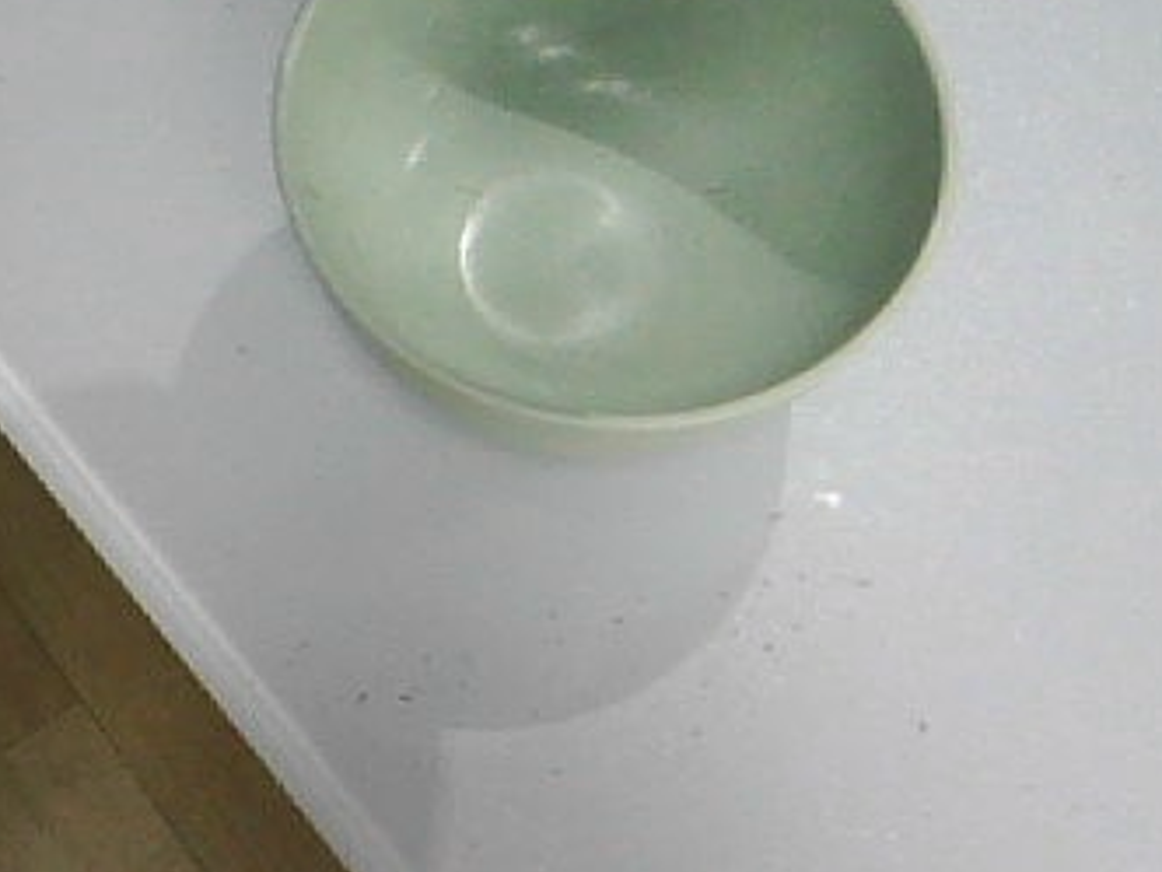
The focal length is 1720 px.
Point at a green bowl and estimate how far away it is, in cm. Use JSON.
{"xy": [617, 148], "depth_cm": 39.0}
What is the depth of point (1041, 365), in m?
0.39
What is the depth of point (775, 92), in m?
0.38
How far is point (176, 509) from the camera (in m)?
0.38
